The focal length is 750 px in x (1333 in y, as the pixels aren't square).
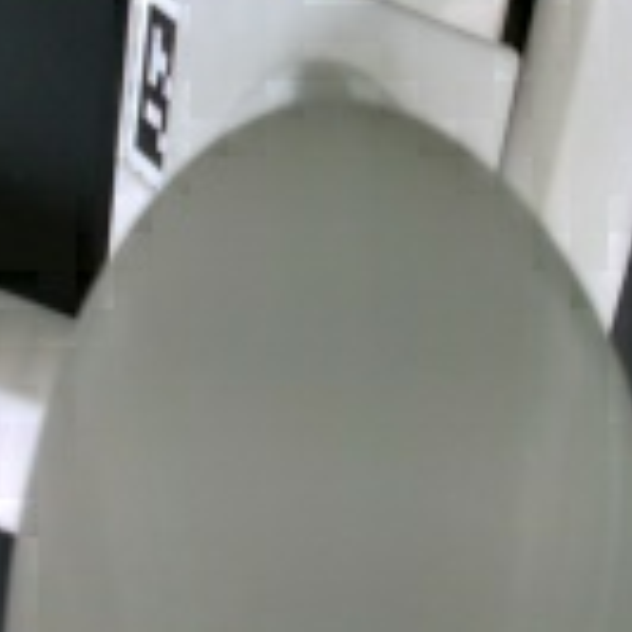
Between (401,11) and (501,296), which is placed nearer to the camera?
(501,296)

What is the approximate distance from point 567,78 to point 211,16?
8.1 cm

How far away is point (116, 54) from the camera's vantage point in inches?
7.22

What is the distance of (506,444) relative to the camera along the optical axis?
0.247 ft

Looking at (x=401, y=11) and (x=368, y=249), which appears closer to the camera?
(x=368, y=249)

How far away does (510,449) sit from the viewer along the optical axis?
0.07m

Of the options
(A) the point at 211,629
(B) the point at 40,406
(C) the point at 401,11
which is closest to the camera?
(A) the point at 211,629

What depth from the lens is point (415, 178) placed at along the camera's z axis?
0.08 m

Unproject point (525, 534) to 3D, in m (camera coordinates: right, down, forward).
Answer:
(0.020, 0.012, 0.075)

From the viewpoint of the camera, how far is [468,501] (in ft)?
0.24

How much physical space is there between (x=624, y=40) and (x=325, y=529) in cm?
12.3

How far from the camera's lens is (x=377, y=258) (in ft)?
0.25

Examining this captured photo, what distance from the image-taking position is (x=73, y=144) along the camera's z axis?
18.7 centimetres

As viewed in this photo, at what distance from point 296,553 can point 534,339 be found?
0.092 ft

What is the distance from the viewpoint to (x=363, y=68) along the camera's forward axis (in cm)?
12.9

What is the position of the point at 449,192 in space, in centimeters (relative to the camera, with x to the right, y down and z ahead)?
(1.3, -0.7, 7.7)

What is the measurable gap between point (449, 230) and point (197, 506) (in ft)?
0.10

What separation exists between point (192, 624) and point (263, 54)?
2.95 inches

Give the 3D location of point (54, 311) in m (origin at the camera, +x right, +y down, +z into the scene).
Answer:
(-0.068, -0.001, 0.193)

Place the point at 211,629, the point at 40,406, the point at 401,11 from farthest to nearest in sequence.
the point at 40,406
the point at 401,11
the point at 211,629

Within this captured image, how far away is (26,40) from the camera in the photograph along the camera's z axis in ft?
0.59

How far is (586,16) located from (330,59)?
64 mm
